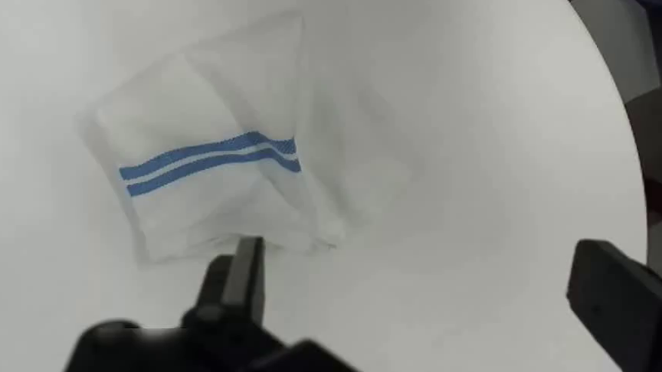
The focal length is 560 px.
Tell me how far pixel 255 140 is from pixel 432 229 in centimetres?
16.2

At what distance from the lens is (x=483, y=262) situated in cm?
47.7

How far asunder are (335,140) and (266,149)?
0.05 meters

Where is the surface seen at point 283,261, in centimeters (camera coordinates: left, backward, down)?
(3.8, -45.1, 6.1)

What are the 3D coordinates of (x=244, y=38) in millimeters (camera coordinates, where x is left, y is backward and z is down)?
(60, -385, -101)

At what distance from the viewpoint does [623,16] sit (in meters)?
1.20

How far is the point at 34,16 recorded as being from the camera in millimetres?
357

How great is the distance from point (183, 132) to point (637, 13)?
1145 millimetres

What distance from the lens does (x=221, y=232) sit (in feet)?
1.39

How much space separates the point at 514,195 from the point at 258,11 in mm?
247

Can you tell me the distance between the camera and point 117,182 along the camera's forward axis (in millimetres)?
401

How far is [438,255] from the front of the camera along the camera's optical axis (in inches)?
18.42

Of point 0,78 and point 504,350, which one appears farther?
point 504,350

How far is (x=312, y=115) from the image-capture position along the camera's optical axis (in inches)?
16.16

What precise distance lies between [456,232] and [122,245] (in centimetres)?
26.4

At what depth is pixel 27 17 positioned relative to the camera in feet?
1.17

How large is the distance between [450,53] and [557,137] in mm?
112

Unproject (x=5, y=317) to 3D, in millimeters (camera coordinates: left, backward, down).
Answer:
(246, -416, 100)

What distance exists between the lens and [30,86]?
37.2cm
